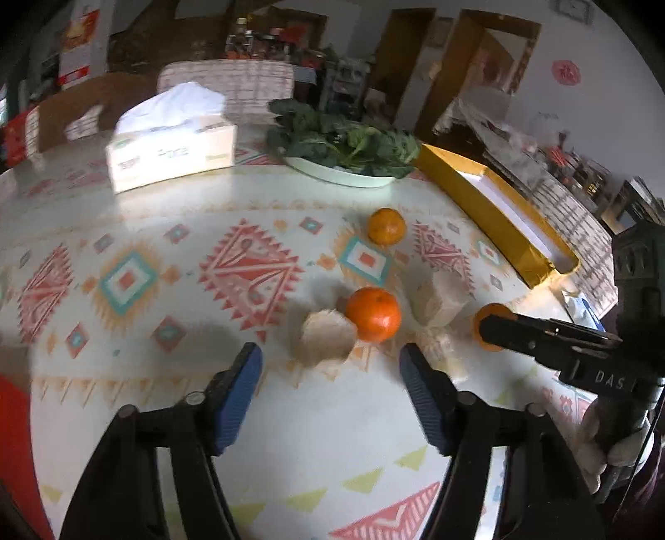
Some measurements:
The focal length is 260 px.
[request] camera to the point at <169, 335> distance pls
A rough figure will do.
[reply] 5 inches
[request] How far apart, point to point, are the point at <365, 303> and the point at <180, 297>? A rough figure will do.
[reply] 4 inches
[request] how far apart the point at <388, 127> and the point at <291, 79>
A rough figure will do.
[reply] 102 inches
